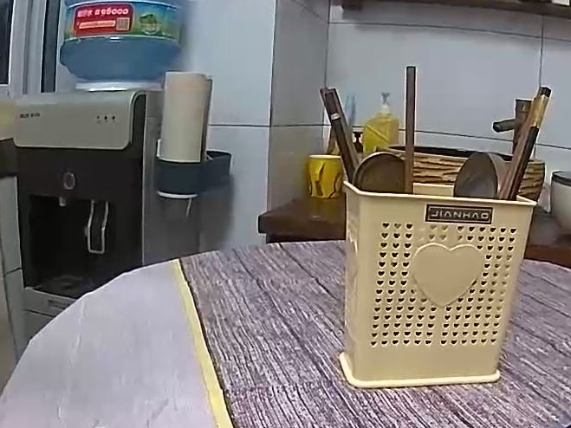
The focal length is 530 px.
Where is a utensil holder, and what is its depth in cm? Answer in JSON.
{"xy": [435, 285], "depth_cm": 39.5}
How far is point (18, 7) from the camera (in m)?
0.897
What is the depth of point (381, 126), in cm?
136.0
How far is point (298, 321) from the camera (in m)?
0.537
